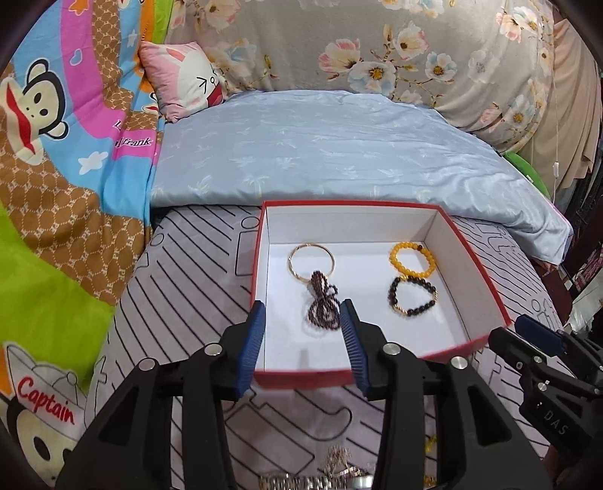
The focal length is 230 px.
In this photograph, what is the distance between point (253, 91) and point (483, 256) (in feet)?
3.391

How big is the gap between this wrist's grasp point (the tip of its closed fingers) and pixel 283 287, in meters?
0.119

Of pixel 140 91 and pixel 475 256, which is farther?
pixel 140 91

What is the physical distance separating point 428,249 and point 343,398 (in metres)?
0.232

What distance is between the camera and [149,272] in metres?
0.247

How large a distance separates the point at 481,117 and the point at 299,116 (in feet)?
3.110

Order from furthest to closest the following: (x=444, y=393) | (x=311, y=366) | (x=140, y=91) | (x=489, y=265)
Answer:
1. (x=140, y=91)
2. (x=489, y=265)
3. (x=311, y=366)
4. (x=444, y=393)

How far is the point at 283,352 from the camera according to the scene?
0.638ft

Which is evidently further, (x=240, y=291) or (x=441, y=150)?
(x=441, y=150)

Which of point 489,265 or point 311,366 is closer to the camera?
point 311,366

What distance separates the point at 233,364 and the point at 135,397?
0.127ft

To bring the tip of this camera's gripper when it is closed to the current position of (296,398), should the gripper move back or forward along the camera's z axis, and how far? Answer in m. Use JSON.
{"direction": "forward", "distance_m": 0.034}

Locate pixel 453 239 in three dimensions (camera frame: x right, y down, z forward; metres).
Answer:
(0.186, -0.007, 0.239)

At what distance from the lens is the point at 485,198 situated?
37.0 centimetres

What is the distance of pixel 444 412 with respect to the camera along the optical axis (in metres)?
0.050

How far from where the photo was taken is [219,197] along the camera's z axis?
32.3 centimetres

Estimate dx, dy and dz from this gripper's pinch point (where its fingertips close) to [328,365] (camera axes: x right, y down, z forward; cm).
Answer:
(2.4, 7.3, 5.6)

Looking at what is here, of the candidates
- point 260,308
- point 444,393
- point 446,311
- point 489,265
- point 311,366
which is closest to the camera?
point 444,393

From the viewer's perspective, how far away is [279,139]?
1.518 feet

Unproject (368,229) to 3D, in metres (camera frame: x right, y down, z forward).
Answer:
(0.084, -0.020, 0.286)

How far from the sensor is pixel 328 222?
277 millimetres

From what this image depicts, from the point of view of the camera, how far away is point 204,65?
0.636 m

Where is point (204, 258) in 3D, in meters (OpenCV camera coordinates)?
(-0.120, 0.017, 0.270)

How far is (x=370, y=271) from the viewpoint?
267mm

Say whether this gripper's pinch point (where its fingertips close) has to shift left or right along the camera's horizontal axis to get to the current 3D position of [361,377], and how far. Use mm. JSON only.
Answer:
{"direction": "right", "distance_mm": 21}

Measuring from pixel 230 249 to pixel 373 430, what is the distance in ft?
0.836

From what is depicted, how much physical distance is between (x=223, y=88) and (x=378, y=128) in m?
0.708
